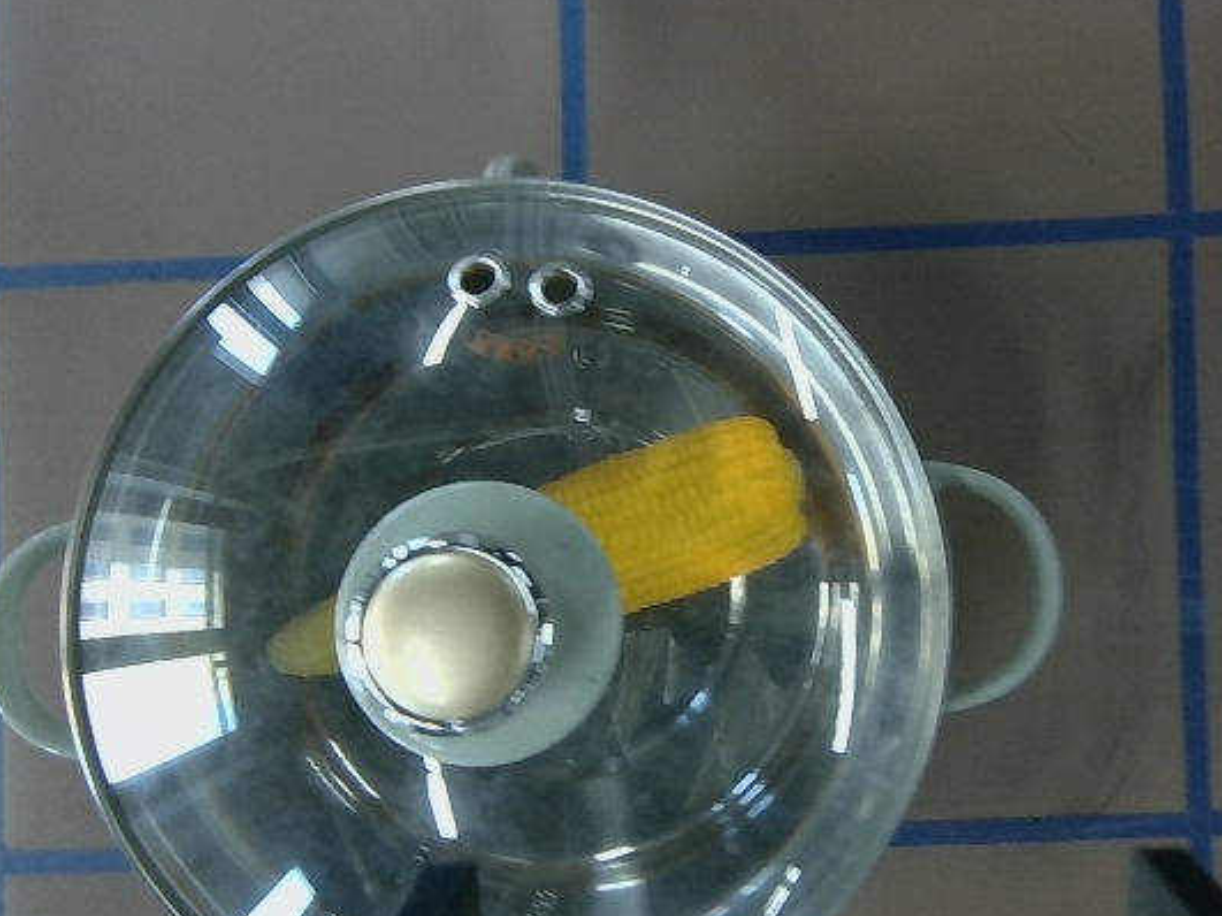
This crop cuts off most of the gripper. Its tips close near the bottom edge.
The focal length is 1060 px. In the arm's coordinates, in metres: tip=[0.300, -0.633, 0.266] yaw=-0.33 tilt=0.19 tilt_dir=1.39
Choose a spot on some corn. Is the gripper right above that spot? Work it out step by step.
Corn: pixel (689, 512)
Where the gripper would land: (772, 710)
Offset right in the image ≈ -0.025 m
Offset up in the image ≈ 0.066 m
Image right, in the arm's axes = (cos(yaw), sin(yaw)) = (cos(-0.33), sin(-0.33)) = (0.946, -0.324)
Image up, in the arm's axes = (-sin(yaw), cos(yaw)) = (0.324, 0.946)
Move = offset right * image right + offset up * image up = -0.025 * (0.946, -0.324) + 0.066 * (0.324, 0.946) = (-0.002, 0.071) m
Target = tip + move = (0.300, -0.633) + (-0.002, 0.071) = (0.298, -0.562) m
Length of the move = sqrt((-0.002)^2 + 0.071^2) = 0.071 m
Lined up (within 0.02 m)? 0.071 >= 0.02, so no
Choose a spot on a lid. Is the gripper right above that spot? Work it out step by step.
Lid: pixel (406, 415)
Where the gripper would land: (772, 710)
Offset right in the image ≈ -0.123 m
Offset up in the image ≈ 0.102 m
Image right, in the arm's axes = (cos(yaw), sin(yaw)) = (cos(-0.33), sin(-0.33)) = (0.946, -0.324)
Image up, in the arm's axes = (-sin(yaw), cos(yaw)) = (0.324, 0.946)
Move = offset right * image right + offset up * image up = -0.123 * (0.946, -0.324) + 0.102 * (0.324, 0.946) = (-0.083, 0.136) m
Target = tip + move = (0.300, -0.633) + (-0.083, 0.136) = (0.217, -0.497) m
Length of the move = sqrt((-0.083)^2 + 0.136^2) = 0.159 m
Lined up (within 0.02 m)? 0.159 >= 0.02, so no
